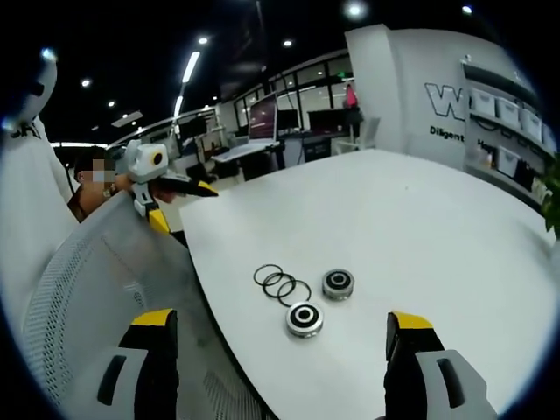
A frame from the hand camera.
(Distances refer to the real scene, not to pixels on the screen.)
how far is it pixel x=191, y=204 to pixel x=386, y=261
Approx. 59.0 cm.
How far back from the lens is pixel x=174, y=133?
Approx. 406.9 cm.
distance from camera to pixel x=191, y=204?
Approx. 58.0 cm.
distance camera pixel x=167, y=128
Approx. 394.8 cm.
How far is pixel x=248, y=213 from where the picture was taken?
Approx. 45.0 cm.
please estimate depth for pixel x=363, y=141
Approx. 182.0 cm.
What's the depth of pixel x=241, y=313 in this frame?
Approx. 21.4 cm.
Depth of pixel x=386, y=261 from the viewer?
Approx. 25.0 cm.
